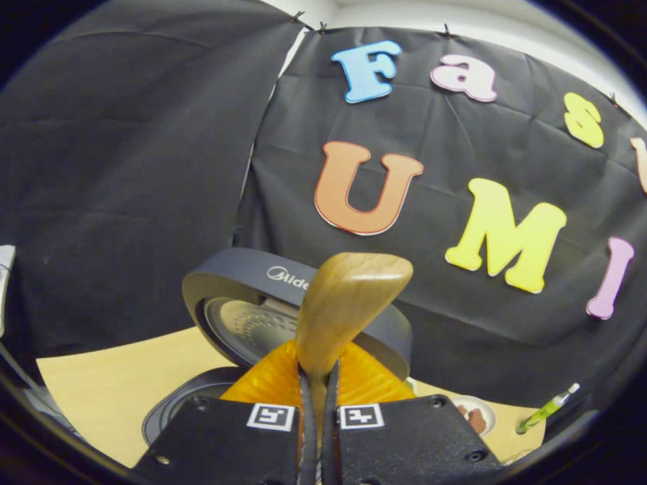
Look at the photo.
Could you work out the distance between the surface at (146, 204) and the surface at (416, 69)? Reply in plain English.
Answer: The surface at (416, 69) lies at a distance from the surface at (146, 204) of about 47.1 inches.
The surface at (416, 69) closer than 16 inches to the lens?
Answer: no
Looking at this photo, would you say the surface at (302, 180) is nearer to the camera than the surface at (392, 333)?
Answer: no
